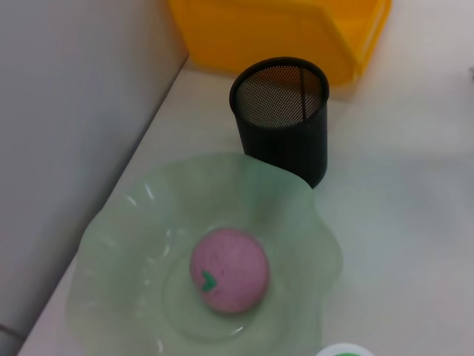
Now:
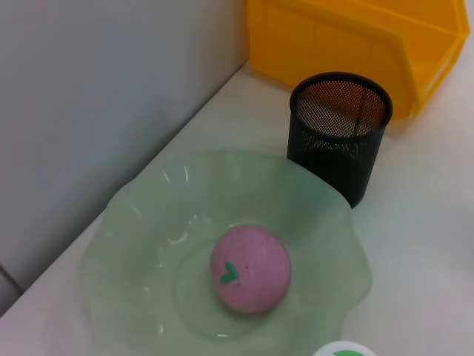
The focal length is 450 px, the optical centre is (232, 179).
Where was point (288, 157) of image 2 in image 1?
[245, 152]
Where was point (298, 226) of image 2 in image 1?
[267, 216]
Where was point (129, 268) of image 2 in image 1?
[116, 297]
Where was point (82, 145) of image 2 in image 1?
[41, 190]
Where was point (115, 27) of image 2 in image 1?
[39, 70]
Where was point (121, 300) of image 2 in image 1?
[114, 329]
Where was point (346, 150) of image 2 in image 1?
[293, 137]
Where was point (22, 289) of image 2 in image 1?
[23, 336]
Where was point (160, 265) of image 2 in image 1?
[146, 284]
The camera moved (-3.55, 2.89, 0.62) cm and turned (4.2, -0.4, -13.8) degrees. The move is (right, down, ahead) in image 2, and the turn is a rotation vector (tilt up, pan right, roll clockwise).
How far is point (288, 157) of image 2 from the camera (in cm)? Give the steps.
Same point in image 1: (245, 152)
Lens distortion: small
Corrected for the turn = (245, 152) rotated by (-4.2, 0.4, 13.8) degrees = (250, 189)
Disparity in x = 250 - 288 = -38 px
Pixels from centre = 250 - 232 = 18 px
Depth = (focal length * move right - pixels from centre * move ahead) / disparity = (450 * (-3.55) - 18 * 0.62) / (-38) = (-1597.5 - 11.16) / (-38) = -1608.66 / (-38) = 42.3 cm
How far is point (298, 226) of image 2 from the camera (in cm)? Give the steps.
Same point in image 1: (267, 216)
Lens distortion: small
Corrected for the turn = (267, 216) rotated by (-4.2, 0.4, 13.8) degrees = (257, 257)
Disparity in x = 257 - 298 = -41 px
Pixels from centre = 257 - 232 = 25 px
Depth = (focal length * move right - pixels from centre * move ahead) / disparity = (450 * (-3.55) - 25 * 0.62) / (-41) = (-1597.5 - 15.5) / (-41) = -1613 / (-41) = 39.3 cm
